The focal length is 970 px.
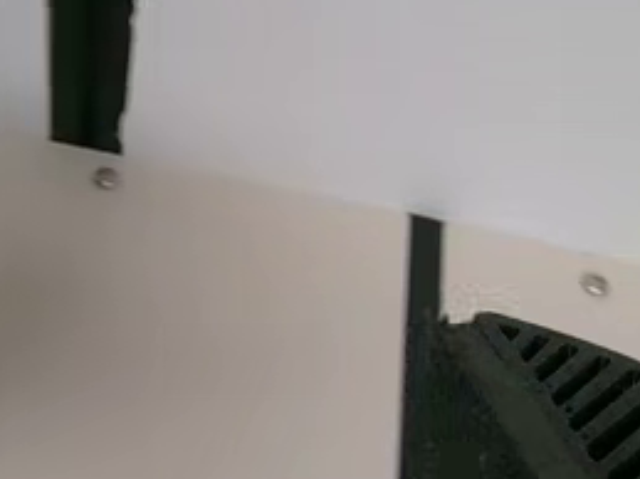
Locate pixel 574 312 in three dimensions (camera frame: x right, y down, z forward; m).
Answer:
(0.126, 0.037, 0.512)

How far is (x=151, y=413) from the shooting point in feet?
1.39

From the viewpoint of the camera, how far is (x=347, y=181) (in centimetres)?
51.0

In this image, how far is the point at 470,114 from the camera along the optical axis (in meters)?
0.47

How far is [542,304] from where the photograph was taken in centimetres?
51.1

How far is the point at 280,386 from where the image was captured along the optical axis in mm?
448

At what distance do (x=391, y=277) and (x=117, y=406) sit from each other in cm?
15.6

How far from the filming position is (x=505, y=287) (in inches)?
20.16

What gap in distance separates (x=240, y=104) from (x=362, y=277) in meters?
0.10

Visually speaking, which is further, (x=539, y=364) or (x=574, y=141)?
(x=574, y=141)

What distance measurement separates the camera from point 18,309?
43.9 cm

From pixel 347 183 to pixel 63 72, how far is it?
0.508 ft

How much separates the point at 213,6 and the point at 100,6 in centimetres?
5.2

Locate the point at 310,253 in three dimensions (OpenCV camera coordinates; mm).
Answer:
(-6, 7, 497)

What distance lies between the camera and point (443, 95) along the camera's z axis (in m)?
0.46

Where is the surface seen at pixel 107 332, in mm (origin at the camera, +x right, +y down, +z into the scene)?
(-99, 43, 443)

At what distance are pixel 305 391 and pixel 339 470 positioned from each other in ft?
0.13

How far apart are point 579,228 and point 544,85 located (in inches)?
4.00

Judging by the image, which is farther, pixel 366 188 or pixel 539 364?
pixel 366 188

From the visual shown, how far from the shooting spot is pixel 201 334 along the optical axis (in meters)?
0.45
